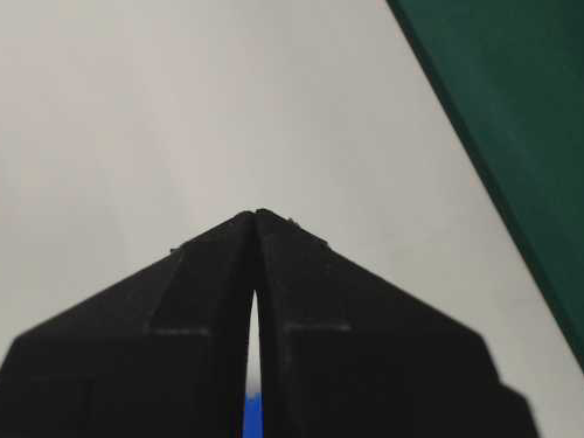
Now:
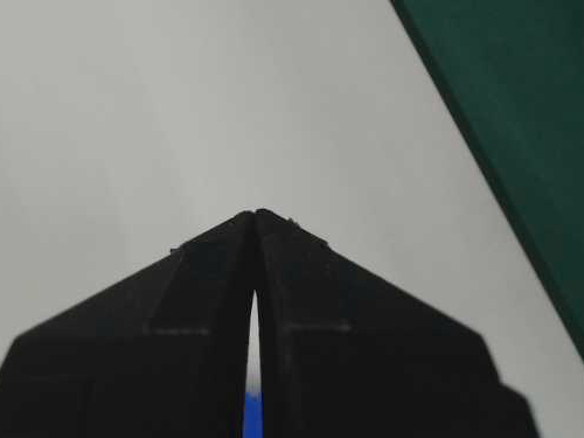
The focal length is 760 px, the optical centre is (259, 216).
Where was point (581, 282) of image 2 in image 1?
[576, 283]
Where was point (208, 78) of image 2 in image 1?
[206, 79]
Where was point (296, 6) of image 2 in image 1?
[293, 7]
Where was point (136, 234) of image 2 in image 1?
[134, 235]
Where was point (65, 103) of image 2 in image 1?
[63, 103]
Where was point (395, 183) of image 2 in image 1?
[392, 185]
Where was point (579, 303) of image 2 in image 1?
[575, 304]
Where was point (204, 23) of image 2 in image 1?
[202, 24]
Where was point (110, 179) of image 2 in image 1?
[108, 180]
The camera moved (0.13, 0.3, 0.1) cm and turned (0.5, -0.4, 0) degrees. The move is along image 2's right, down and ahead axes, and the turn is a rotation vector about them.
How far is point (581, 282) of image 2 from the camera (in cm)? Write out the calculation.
In image 1: (576, 283)
Lens distortion: small
Corrected for the turn = (576, 283) rotated by (-0.5, 0.4, 0) degrees = (583, 290)
Parallax in y = 290 - 282 = 8 px, too small to triangulate
Depth by eye ≈ 29.5 cm
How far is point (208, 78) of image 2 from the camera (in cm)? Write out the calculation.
In image 1: (206, 79)
Lens distortion: small
Corrected for the turn = (206, 79) rotated by (-0.5, 0.4, 0) degrees = (211, 86)
Parallax in y = 86 - 78 = 8 px, too small to triangulate
Depth by eye ≈ 33.7 cm
